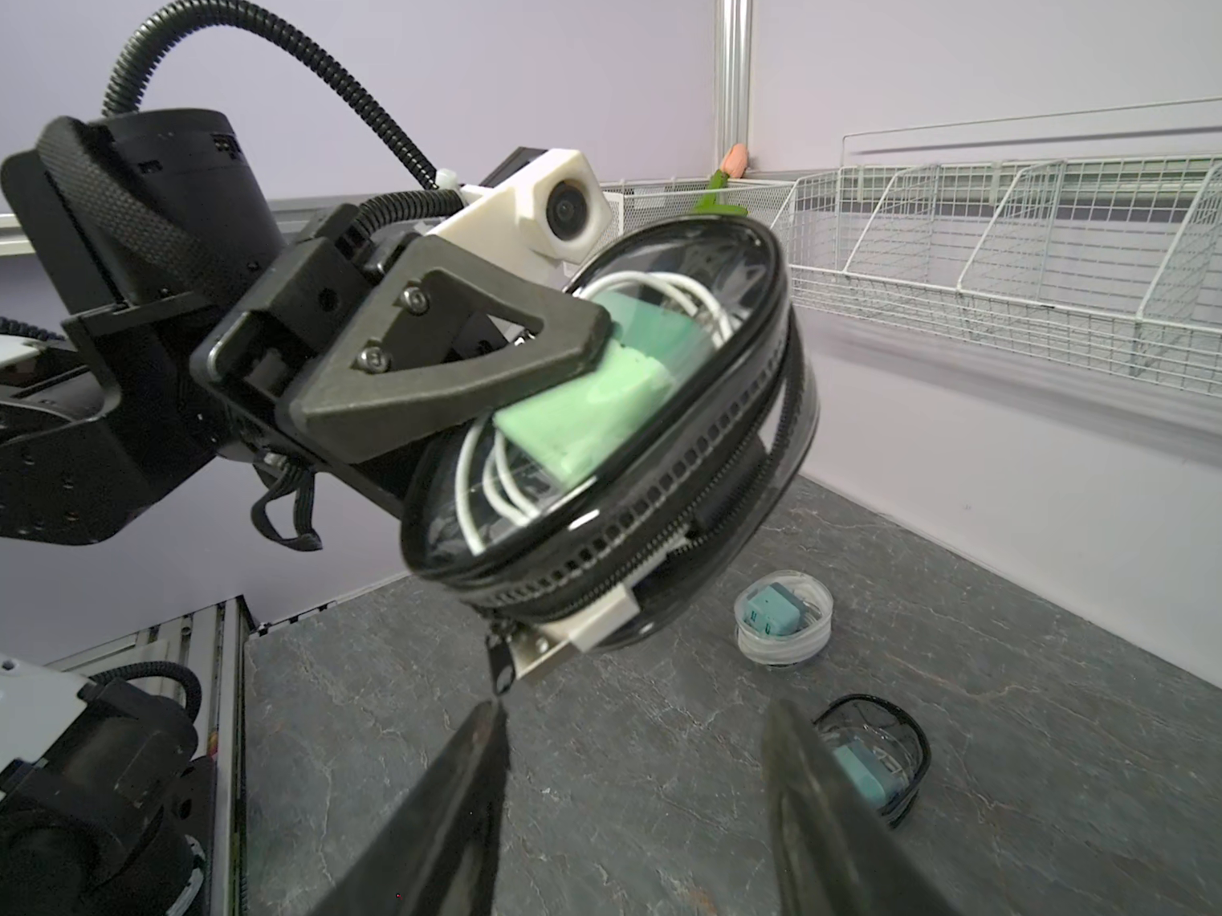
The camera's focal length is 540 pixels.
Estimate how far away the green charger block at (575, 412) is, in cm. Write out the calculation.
Actual size ≈ 3.2 cm
Opposite edges: (529, 456), (641, 352)
Apparent size = √((641 − 529)² + (456 − 352)²) = 153 px
Distance from the camera = focal length × actual size / apparent size = 540 × 3.2 / 153 = 11.3 cm
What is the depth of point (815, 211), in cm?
69.5
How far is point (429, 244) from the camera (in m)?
0.151
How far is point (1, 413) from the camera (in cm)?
16.7
